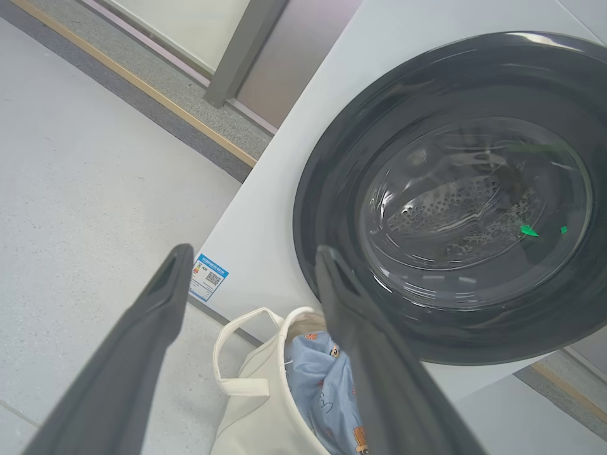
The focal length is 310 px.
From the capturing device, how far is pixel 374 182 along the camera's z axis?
0.481 m

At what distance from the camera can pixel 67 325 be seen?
0.457 metres

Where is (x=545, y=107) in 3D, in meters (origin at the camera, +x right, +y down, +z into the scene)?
(0.283, -0.141, 0.383)

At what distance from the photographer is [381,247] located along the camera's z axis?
1.784ft

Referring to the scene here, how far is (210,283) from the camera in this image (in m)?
0.599

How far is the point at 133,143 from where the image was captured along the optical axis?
0.931 m

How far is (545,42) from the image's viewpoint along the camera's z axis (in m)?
0.335

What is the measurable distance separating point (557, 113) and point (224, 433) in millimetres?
621

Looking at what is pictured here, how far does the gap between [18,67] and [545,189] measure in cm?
134.4

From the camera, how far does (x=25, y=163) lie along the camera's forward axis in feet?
1.997

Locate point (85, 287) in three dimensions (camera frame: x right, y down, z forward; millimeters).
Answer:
(-395, 110, 519)

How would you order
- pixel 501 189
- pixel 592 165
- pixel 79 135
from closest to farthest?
1. pixel 592 165
2. pixel 501 189
3. pixel 79 135

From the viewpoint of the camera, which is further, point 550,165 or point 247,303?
point 247,303

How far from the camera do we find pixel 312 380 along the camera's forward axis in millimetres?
492

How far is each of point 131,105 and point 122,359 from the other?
130.6 centimetres

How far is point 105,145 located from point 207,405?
0.758 meters

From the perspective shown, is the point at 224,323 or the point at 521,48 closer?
the point at 521,48

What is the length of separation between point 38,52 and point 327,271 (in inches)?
56.62

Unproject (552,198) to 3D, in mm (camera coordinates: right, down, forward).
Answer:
(343, -40, 459)

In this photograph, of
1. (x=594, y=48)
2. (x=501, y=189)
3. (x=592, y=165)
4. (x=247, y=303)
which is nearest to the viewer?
(x=594, y=48)

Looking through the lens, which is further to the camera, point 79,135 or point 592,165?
point 79,135

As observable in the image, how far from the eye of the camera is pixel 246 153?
104.4 centimetres

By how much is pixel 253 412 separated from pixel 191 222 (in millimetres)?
526
